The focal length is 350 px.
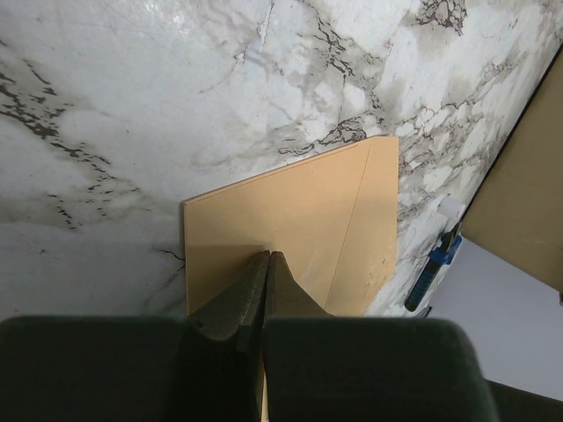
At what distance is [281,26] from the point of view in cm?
9.9

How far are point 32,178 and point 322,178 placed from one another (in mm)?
109

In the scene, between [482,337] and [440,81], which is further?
[482,337]

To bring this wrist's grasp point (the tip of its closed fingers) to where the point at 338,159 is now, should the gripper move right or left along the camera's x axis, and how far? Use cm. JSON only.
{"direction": "right", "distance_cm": 3.1}

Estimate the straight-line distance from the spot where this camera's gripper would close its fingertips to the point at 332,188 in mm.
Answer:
46

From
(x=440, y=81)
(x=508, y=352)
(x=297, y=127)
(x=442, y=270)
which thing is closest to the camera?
(x=297, y=127)

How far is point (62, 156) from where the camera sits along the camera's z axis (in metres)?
0.073

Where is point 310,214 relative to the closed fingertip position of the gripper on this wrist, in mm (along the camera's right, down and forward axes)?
(19, -19, 13)

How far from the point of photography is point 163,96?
0.273 feet

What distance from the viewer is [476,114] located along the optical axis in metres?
0.299

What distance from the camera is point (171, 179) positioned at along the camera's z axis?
97 mm

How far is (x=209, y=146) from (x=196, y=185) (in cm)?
1.3

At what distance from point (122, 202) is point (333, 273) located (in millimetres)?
156

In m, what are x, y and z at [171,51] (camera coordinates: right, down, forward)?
(-0.026, -0.038, 0.079)

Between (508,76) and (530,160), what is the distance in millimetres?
190

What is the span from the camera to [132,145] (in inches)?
3.29

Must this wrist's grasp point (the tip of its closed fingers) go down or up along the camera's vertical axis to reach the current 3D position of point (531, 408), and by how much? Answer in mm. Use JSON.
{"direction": "down", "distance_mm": 54}

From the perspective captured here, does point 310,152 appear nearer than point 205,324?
No

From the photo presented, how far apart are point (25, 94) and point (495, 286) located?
2.659 feet

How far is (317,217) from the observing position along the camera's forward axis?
0.168 metres

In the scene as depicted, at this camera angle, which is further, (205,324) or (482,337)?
(482,337)

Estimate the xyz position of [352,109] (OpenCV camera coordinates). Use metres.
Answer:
(0.029, -0.045, 0.148)

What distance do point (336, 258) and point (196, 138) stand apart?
136 mm

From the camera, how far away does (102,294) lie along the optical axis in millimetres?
99

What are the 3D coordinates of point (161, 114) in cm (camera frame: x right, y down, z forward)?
(-3.1, -2.5, 8.5)

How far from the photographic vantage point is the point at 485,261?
701 mm

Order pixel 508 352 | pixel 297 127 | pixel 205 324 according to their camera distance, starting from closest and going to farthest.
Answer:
pixel 205 324
pixel 297 127
pixel 508 352
